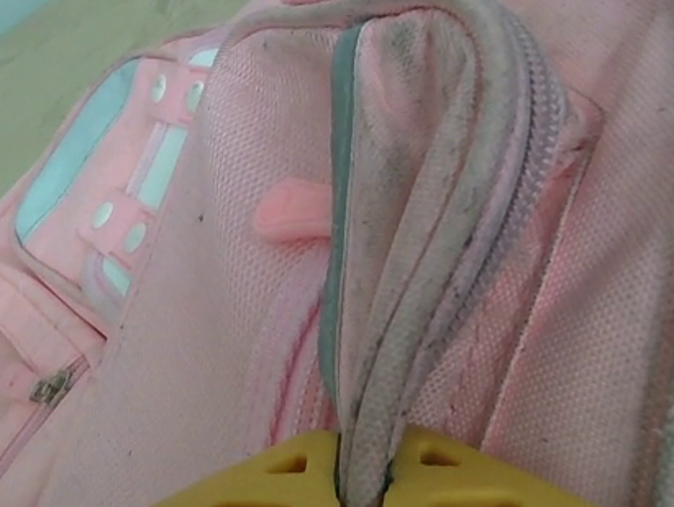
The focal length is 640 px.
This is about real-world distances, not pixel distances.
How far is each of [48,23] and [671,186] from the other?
49.5 cm

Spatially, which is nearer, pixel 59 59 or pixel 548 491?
pixel 548 491

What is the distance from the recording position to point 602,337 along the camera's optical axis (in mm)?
97

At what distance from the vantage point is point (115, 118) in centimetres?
29.6

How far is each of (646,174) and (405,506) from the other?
0.217 ft

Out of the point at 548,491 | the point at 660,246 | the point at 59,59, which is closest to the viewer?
the point at 548,491

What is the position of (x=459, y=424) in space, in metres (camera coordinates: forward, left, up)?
(0.102, -0.020, -0.027)

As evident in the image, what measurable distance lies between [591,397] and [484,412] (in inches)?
0.65

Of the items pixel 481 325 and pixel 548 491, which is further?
pixel 481 325

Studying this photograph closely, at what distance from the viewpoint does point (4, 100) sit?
1.479 ft

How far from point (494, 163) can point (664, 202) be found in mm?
29

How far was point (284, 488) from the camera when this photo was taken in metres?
0.075

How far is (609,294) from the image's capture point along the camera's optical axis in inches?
3.90

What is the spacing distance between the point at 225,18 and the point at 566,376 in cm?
38.8

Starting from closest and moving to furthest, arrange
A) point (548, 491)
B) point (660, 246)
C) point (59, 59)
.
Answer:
point (548, 491), point (660, 246), point (59, 59)

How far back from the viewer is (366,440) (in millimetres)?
78

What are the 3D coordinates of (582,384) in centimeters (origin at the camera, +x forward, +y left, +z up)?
(9.6, -3.7, -2.0)

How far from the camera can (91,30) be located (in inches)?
18.16

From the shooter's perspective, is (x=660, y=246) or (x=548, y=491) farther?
(x=660, y=246)

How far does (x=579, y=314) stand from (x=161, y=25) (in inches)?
16.23

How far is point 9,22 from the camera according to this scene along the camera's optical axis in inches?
21.14

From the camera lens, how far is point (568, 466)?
94 mm

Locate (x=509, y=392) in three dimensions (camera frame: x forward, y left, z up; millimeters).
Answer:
(101, -27, -22)
